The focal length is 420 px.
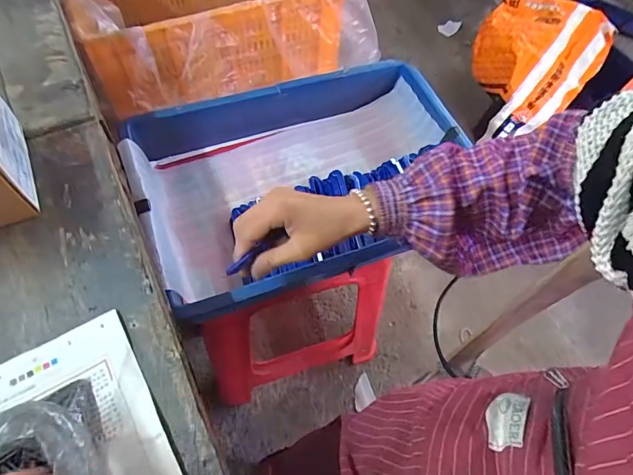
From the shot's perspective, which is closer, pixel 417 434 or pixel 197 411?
pixel 197 411

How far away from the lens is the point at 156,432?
29.2 cm

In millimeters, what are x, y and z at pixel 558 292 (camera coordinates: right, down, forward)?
(255, 58, 442)

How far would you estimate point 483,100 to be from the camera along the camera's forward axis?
4.560 feet

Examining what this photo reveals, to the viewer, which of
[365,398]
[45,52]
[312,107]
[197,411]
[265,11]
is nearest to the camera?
[197,411]

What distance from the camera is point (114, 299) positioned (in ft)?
1.102

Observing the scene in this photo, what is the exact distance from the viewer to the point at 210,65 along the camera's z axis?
0.730 m

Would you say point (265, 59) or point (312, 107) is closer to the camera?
point (312, 107)

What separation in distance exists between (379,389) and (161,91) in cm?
72.8

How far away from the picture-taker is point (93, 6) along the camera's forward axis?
2.169 ft

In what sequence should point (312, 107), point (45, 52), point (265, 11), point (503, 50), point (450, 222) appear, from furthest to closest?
point (503, 50)
point (265, 11)
point (312, 107)
point (45, 52)
point (450, 222)

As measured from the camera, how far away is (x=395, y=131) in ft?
2.063

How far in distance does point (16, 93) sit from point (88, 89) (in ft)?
0.214

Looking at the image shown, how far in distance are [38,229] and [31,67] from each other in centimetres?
18.7

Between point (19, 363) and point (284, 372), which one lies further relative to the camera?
point (284, 372)

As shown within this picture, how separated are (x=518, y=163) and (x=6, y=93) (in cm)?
50.2

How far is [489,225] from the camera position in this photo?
41.4 centimetres

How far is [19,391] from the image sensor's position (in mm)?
300

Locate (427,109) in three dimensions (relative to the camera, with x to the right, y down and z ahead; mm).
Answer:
(161, -185, 607)

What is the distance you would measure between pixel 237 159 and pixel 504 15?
1035mm

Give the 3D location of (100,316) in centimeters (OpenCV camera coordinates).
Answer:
(-16.8, 6.1, 32.6)

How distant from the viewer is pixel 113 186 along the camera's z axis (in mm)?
385

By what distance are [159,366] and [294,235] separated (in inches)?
5.92
